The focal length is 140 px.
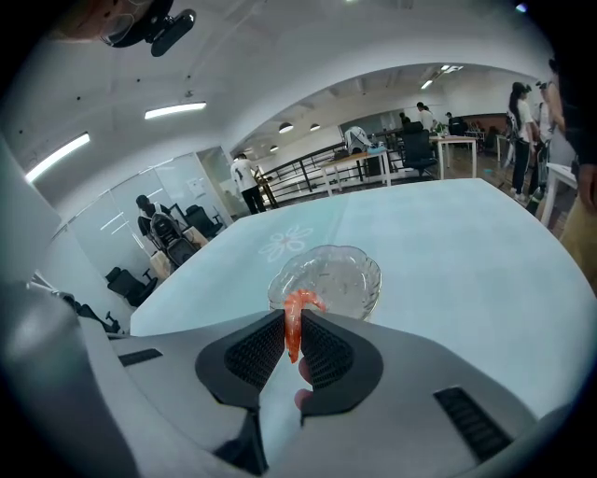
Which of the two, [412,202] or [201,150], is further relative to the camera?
[201,150]

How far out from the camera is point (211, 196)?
309.7 cm

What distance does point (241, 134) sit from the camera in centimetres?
301.7

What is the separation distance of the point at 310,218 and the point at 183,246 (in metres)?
2.333

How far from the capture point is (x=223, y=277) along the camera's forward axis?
0.342m

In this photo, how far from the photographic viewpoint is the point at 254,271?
1.037 feet

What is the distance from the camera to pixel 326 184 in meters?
2.025

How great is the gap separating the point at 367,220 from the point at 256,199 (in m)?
2.726

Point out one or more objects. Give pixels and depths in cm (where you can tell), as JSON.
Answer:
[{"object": "orange shrimp", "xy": [294, 322]}, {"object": "plate", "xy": [326, 276], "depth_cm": 21.1}]

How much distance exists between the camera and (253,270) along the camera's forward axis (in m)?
0.322

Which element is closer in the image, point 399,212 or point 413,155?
point 399,212

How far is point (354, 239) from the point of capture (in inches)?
10.85

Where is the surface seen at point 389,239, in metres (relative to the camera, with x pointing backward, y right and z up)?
(-0.235, 0.172, 0.002)

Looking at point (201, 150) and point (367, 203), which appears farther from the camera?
point (201, 150)

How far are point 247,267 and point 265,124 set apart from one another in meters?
3.784

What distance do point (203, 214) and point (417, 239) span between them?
3355 mm

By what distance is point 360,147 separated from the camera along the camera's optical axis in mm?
1684

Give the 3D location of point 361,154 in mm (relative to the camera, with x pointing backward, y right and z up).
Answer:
(-1645, 878, 1163)
